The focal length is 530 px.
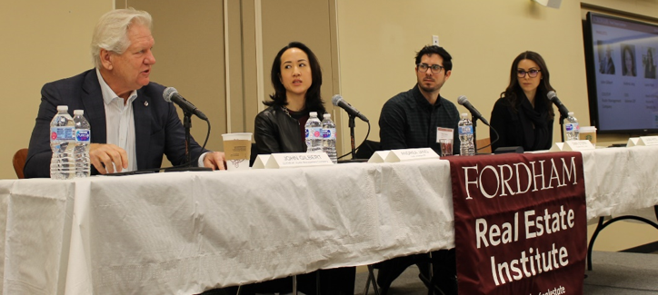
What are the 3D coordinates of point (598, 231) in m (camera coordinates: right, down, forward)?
(1.69, 0.52, 3.33)

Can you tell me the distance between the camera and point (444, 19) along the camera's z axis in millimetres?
4336

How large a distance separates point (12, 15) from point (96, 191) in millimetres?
2004

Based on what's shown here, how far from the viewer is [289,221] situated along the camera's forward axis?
4.30 ft

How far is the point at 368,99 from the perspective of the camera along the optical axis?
3.84 metres

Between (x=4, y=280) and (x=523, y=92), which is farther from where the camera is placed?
(x=523, y=92)

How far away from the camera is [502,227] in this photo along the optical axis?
5.62 feet

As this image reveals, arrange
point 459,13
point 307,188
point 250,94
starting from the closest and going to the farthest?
point 307,188 → point 250,94 → point 459,13

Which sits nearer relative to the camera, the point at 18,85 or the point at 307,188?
the point at 307,188

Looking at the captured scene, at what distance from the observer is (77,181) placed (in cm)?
105

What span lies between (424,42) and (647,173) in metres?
2.17

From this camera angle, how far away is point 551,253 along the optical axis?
6.07 feet

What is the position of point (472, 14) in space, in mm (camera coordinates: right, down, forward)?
(1219, -1137, 4520)

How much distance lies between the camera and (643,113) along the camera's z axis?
564 centimetres

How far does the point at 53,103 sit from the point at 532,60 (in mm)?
2606

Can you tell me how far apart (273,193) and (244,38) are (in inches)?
87.7

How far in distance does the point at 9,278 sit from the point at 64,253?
0.20 meters

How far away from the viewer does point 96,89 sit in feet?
6.07

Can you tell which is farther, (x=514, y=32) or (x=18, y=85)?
(x=514, y=32)

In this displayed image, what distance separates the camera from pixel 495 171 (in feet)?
5.69

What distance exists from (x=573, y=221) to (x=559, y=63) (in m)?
3.60

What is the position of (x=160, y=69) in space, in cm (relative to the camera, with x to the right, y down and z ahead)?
(-96, -45, 302)

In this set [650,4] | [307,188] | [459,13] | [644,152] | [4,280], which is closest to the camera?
[4,280]
